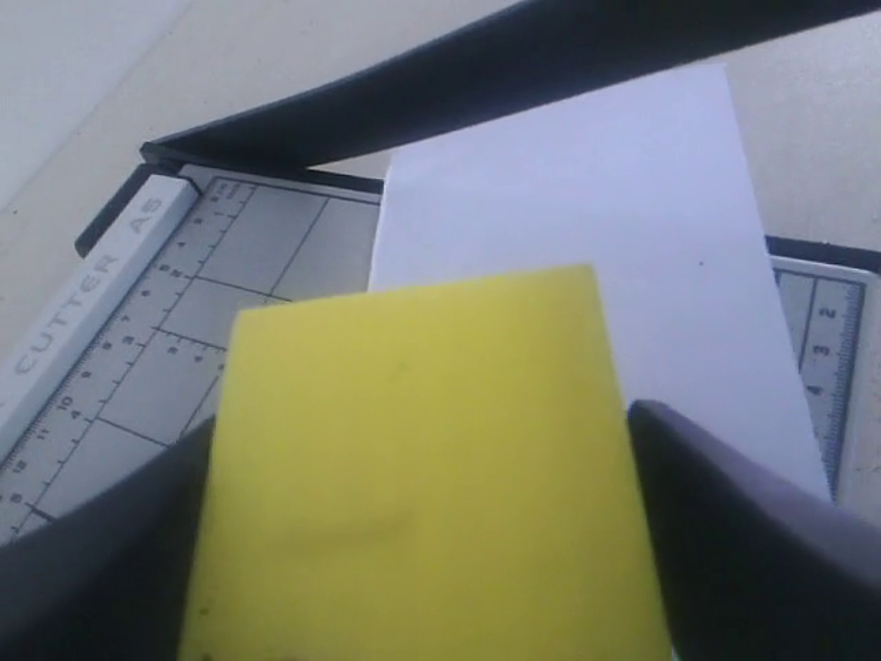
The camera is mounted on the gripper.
| the paper at column 578, row 207 offset left or right of the jaws | 3.8 centimetres right |
| Wrist-cam up/down from the gripper axis toward the paper at column 578, row 207 | Up |
